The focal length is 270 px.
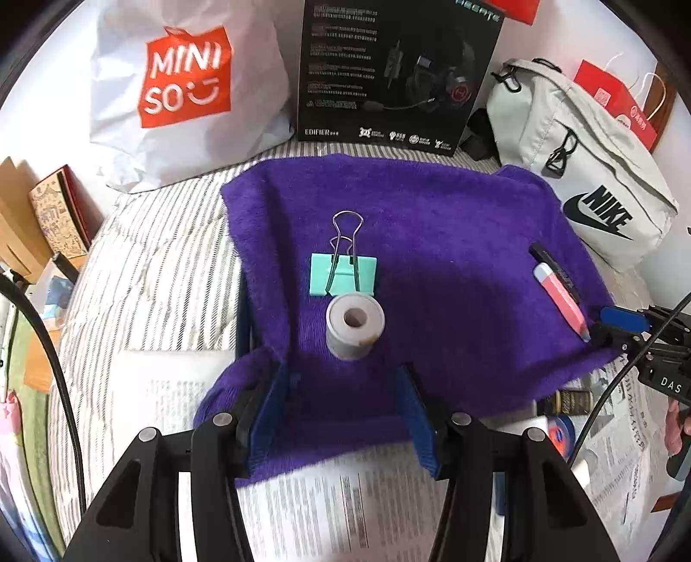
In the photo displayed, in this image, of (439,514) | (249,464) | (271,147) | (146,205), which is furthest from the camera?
(271,147)

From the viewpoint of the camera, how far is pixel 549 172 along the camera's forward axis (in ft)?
0.73

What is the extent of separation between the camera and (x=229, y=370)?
10.9 cm

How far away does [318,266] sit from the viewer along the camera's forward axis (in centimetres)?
16.5

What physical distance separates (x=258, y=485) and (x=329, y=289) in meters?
0.13

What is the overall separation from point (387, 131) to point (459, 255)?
18.7cm

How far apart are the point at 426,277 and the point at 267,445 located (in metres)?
0.16

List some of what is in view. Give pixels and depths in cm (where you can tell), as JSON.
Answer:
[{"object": "mint binder clip", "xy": [343, 275], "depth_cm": 16.7}, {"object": "black flat stick", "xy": [557, 270], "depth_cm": 19.9}, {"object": "black headset box", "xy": [389, 74], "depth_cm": 20.4}, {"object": "pink tube", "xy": [559, 301], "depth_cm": 18.5}, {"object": "purple fuzzy cloth", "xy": [441, 242], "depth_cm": 20.9}, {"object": "grey Nike bag", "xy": [583, 173]}]

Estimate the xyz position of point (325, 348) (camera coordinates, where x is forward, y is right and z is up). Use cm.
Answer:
(15.6, -0.9, -2.9)

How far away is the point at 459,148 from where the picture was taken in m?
0.33

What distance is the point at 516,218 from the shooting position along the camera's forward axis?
0.793 feet

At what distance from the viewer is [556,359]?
16.4 cm

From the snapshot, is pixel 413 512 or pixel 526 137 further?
pixel 526 137

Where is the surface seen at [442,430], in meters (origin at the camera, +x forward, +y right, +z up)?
(0.071, 0.031, -0.041)

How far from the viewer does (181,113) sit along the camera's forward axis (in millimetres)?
149

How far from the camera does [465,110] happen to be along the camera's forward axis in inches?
9.41

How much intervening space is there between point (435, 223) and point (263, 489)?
24.0cm
